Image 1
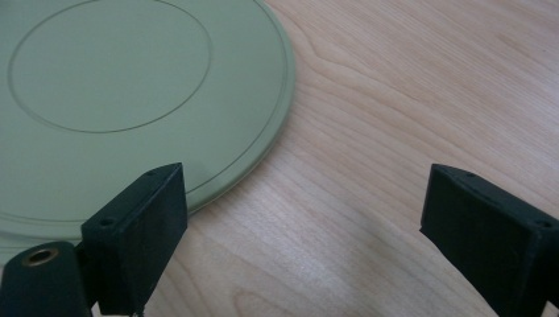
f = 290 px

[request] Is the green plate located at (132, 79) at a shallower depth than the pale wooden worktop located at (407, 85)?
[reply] Yes
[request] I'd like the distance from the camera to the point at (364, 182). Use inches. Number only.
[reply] 5.1
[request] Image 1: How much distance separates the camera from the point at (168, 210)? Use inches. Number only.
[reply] 3.0
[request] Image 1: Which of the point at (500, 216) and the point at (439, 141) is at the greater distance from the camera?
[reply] point at (439, 141)
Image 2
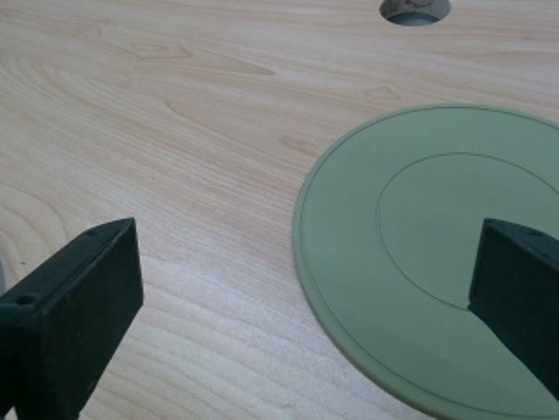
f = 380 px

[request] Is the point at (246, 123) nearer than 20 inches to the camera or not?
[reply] Yes
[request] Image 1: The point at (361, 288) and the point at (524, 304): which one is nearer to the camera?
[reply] point at (524, 304)
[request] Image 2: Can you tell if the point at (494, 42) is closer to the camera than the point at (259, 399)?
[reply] No
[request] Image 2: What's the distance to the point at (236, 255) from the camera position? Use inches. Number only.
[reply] 7.1
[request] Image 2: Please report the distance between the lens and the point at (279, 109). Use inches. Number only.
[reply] 9.2
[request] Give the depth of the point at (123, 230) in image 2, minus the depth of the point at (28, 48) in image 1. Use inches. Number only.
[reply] -1.2
